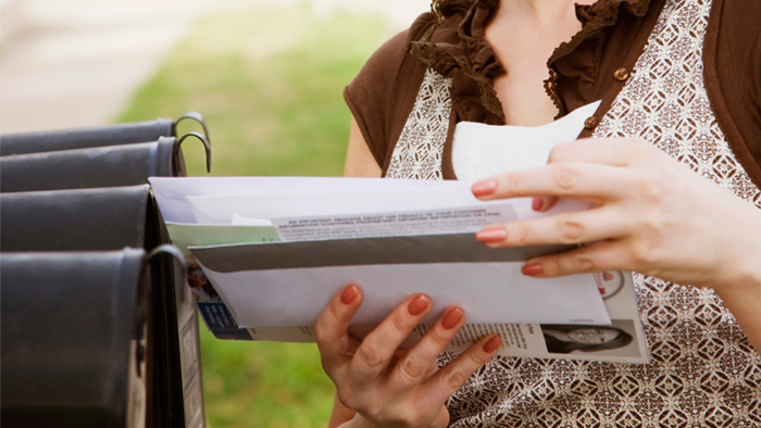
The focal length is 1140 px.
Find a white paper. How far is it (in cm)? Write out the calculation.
Location: (404, 281)
Edges: (209, 278), (597, 294)
Apparent size = √((597 − 209)² + (294 − 278)²) = 388 px
Actual size ≈ 22.4 cm
Distance from the camera = focal length × actual size / apparent size = 1140 × 22.4 / 388 = 65.8 cm
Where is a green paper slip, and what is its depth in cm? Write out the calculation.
Location: (219, 235)
Edges: (170, 235), (276, 235)
Apparent size = 276 − 170 = 106 px
Actual size ≈ 6.0 cm
Distance from the camera = focal length × actual size / apparent size = 1140 × 6.0 / 106 = 64.5 cm
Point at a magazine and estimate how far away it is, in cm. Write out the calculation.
Location: (386, 260)
Edges: (169, 225), (634, 307)
Apparent size = √((634 − 169)² + (307 − 225)²) = 472 px
Actual size ≈ 26.8 cm
Distance from the camera = focal length × actual size / apparent size = 1140 × 26.8 / 472 = 64.7 cm
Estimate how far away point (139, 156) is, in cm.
70.0
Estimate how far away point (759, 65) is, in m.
0.719
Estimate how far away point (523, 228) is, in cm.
59.0
